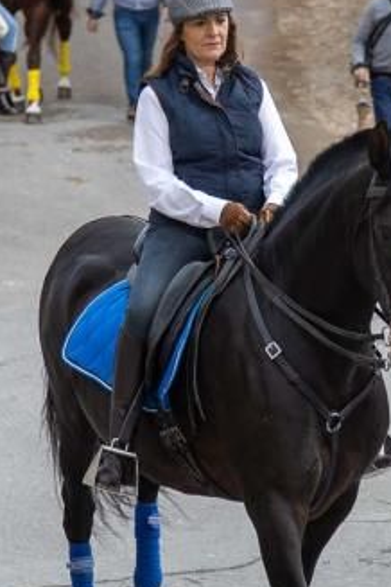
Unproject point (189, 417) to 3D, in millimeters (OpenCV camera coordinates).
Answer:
(-24, 468, 8229)

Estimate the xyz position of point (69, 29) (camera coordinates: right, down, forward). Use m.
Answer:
(-1.44, -3.00, 24.61)

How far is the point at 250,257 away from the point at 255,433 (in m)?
0.68

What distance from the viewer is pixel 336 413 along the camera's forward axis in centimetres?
777

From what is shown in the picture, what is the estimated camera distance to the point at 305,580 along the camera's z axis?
25.9ft

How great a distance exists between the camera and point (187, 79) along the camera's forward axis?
8388mm

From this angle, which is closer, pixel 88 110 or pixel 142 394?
pixel 142 394

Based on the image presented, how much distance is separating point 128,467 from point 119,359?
55cm

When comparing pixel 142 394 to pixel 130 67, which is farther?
pixel 130 67

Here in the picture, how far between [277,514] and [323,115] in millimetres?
15926

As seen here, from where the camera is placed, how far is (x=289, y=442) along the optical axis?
25.4ft

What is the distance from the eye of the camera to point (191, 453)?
8.33 m

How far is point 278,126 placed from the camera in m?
8.54

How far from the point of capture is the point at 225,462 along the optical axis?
811 cm

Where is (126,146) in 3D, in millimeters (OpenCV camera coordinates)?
(-697, -1484, 21873)

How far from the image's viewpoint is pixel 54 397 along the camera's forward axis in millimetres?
9458

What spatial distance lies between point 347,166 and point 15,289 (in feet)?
28.7

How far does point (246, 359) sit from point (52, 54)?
1857 centimetres

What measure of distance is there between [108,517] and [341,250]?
4119 millimetres

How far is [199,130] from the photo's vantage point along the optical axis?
27.3 ft
